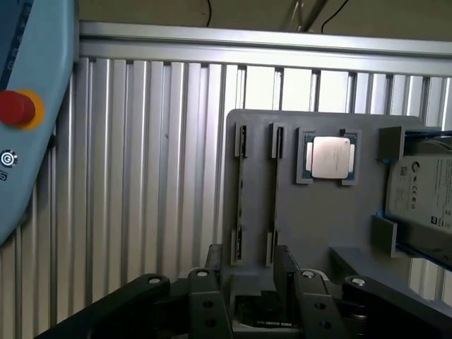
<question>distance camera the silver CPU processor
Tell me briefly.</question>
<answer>Around 11.0 in.</answer>
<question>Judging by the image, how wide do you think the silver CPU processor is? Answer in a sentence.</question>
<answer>I'd put it at 1.9 in.</answer>
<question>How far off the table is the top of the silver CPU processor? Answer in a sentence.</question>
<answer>It reaches 0.6 in.</answer>
